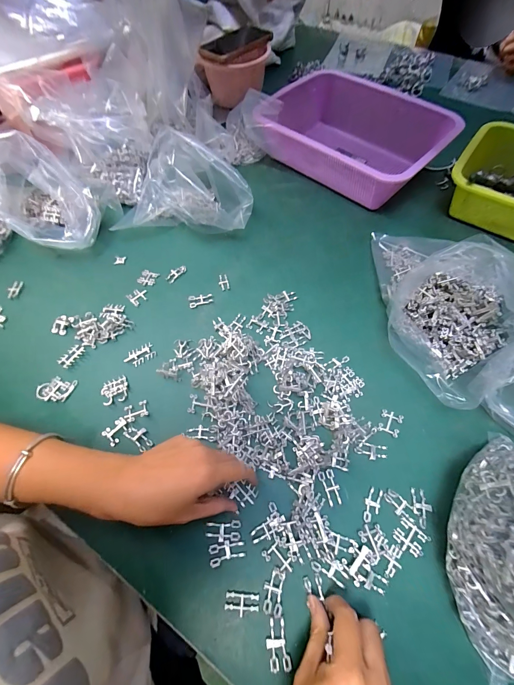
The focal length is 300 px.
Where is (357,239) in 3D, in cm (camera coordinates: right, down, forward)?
(15.7, -16.2, 46.5)

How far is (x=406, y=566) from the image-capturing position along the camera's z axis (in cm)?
27.2

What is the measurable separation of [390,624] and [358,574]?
43mm

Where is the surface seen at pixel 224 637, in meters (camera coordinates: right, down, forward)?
(-0.028, 0.254, 0.255)

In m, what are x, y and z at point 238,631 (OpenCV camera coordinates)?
(-0.016, 0.249, 0.255)

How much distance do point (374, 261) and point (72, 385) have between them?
1.468ft

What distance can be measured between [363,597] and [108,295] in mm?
461

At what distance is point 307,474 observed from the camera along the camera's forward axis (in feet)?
0.999

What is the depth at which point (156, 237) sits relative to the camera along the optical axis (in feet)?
1.594

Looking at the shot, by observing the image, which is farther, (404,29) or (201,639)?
(404,29)

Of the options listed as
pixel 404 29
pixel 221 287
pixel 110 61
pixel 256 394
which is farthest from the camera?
pixel 404 29

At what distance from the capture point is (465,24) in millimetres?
772

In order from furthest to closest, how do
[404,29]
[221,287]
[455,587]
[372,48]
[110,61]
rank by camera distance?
[404,29], [372,48], [110,61], [221,287], [455,587]

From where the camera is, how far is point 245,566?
0.275m

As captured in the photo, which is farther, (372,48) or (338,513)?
(372,48)

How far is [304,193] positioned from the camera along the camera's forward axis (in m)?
0.519

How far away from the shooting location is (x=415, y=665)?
0.801 ft

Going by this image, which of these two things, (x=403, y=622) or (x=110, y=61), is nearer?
(x=403, y=622)

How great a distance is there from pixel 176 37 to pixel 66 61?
0.216 meters

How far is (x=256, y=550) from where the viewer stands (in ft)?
0.918

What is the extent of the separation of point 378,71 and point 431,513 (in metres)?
0.929

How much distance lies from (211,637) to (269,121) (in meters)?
0.657

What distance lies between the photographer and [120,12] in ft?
1.976
